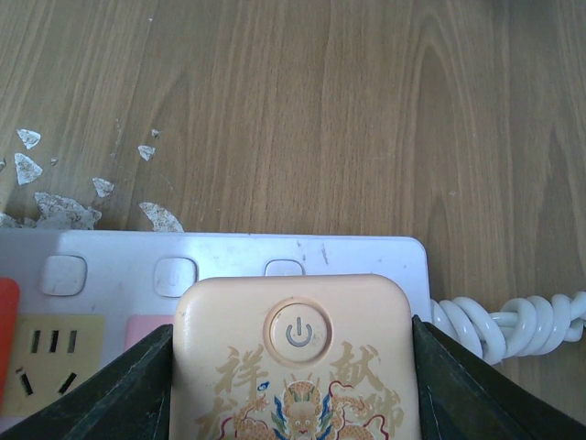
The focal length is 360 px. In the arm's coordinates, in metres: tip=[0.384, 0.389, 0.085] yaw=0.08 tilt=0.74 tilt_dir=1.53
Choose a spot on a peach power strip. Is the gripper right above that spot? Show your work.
Peach power strip: at (293, 357)
Spot straight below the gripper: (296, 344)
Gap right in the image ≈ -0.003 m
Gap up in the image ≈ -0.002 m
Image right, in the arm's axes = (cos(yaw), sin(yaw)) = (cos(0.08), sin(0.08)) = (0.997, 0.080)
Image up, in the arm's axes = (-sin(yaw), cos(yaw)) = (-0.080, 0.997)
Move = gap right × image right + gap up × image up = -0.003 × (0.997, 0.080) + (-0.002) × (-0.080, 0.997) = (-0.003, -0.002) m
New position = tip + move = (0.384, 0.389) + (-0.003, -0.002) = (0.381, 0.387) m
Distance to move = √((-0.003)² + (-0.002)²) = 0.004 m
Lined up (within 0.02 m)? 0.004 < 0.02, so yes
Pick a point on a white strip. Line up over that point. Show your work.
White strip: at (220, 266)
Spot straight below the gripper: (296, 344)
Gap right in the image ≈ -0.026 m
Gap up in the image ≈ 0.027 m
Image right, in the arm's axes = (cos(yaw), sin(yaw)) = (cos(0.08), sin(0.08)) = (0.997, 0.080)
Image up, in the arm's axes = (-sin(yaw), cos(yaw)) = (-0.080, 0.997)
Move = gap right × image right + gap up × image up = -0.026 × (0.997, 0.080) + 0.027 × (-0.080, 0.997) = (-0.028, 0.025) m
New position = tip + move = (0.384, 0.389) + (-0.028, 0.025) = (0.356, 0.414) m
Distance to move = √((-0.028)² + 0.025²) = 0.038 m
Already lined up (within 0.02 m)? 0.038 ≥ 0.02, so no
